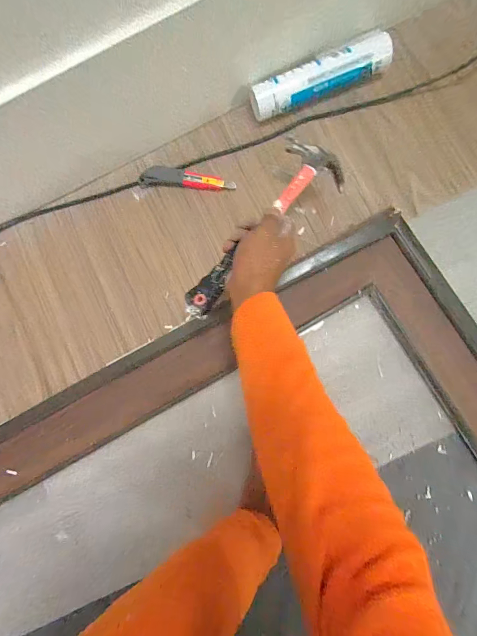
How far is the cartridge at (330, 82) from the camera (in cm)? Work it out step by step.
Opposite edges: (251, 109), (392, 45)
Real size parallel to the image plane ≈ 24.1 cm
Size in the image = √((392 − 251)² + (109 − 45)²) = 155 px
Focal length ≈ 320 px
Depth = focal length × real size / size in the image = 320 × 24.1 / 155 = 49.8 cm
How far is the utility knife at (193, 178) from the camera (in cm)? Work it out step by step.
Opposite edges: (140, 175), (234, 182)
Real size parallel to the image plane ≈ 15.2 cm
Size in the image = √((234 − 140)² + (182 − 175)²) = 94 px
Depth = focal length × real size / size in the image = 320 × 15.2 / 94 = 51.7 cm
